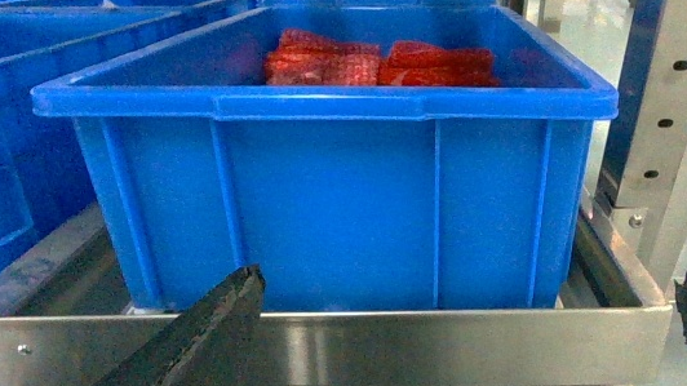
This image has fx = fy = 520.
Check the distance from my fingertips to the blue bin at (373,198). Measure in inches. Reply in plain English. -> 9 in.
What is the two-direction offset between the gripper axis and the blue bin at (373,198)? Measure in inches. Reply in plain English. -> Go 2 in to the left and 5 in down.
